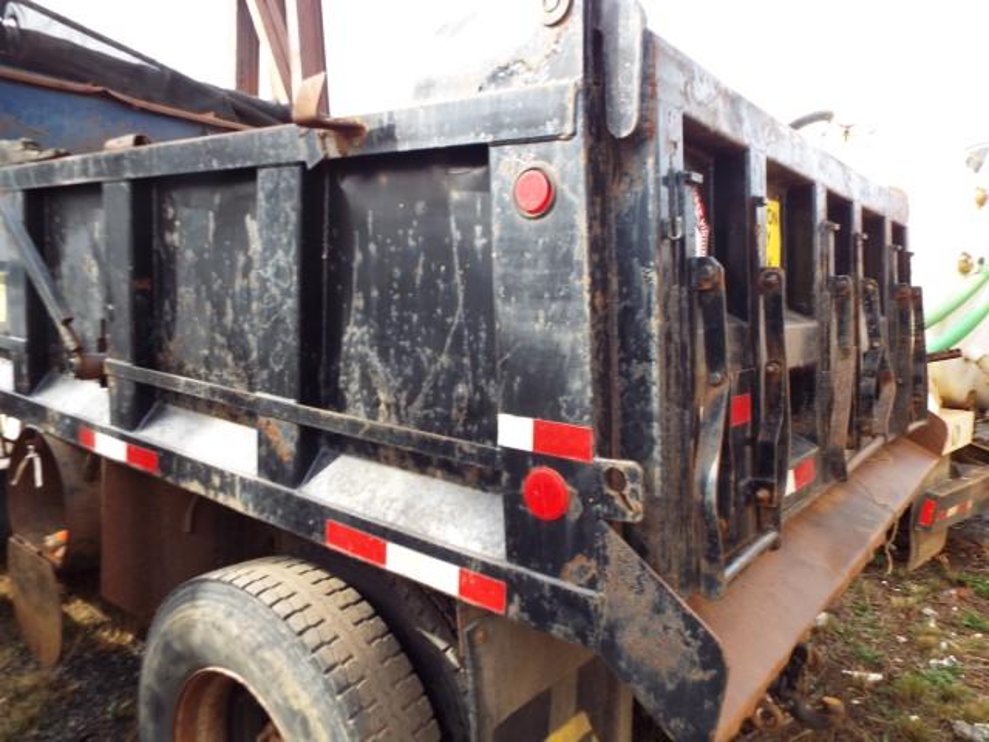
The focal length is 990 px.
From the image, the width of the red and white reflective tape at column 419, row 568 is estimated at 0.05 metres.
Between the red and white reflective tape at column 419, row 568 and the yellow warning sticker at column 774, row 234, the more distant from the lens is the yellow warning sticker.
The yellow warning sticker at column 774, row 234 and the red and white reflective tape at column 419, row 568 are 1.02 metres apart.
